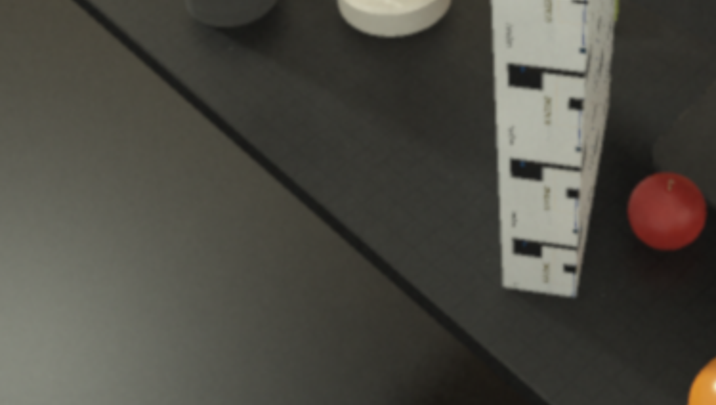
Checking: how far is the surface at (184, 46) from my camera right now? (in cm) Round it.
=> roughly 108 cm
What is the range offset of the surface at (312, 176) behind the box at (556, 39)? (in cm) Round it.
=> roughly 31 cm
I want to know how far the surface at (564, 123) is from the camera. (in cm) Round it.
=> roughly 72 cm
